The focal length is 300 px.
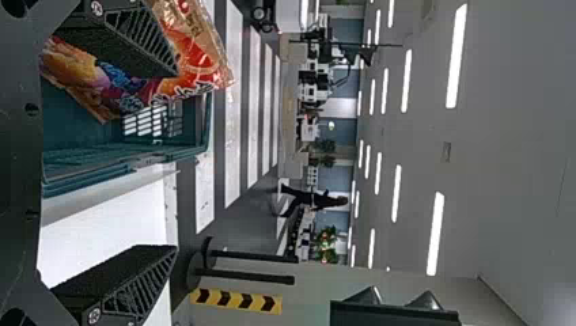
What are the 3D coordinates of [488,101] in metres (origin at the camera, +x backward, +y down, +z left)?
(-2.946, -0.610, -2.018)

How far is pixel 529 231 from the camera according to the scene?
2.264 meters

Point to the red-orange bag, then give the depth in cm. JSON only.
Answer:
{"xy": [197, 60], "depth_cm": 36.4}

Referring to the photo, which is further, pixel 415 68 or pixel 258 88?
pixel 415 68

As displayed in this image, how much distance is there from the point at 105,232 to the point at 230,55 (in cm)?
296.4

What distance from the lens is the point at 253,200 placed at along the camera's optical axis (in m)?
4.592

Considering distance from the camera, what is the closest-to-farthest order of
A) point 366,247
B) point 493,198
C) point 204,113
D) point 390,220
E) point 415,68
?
point 204,113, point 493,198, point 415,68, point 390,220, point 366,247

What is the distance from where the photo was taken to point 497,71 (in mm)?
2820

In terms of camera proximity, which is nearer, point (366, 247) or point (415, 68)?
point (415, 68)

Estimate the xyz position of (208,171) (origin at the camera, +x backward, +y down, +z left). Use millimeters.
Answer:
(-2783, 97, 751)

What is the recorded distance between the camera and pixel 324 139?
12.939 m

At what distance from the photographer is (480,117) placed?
3.081 metres

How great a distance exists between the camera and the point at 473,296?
258.6 centimetres

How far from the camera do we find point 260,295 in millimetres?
2452

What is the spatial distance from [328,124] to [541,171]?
35.217 feet

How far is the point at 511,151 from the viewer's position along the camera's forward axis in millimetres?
2544

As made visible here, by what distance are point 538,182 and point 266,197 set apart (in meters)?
4.167

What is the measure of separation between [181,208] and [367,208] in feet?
27.809
